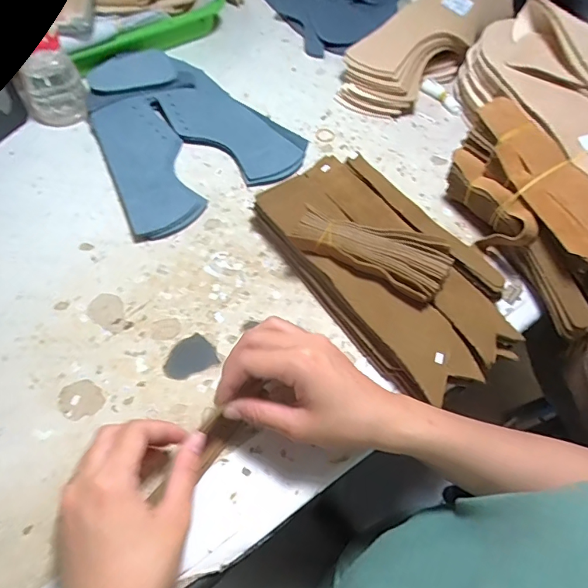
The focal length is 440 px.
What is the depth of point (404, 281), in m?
0.372
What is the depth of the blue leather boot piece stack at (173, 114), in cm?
48.8
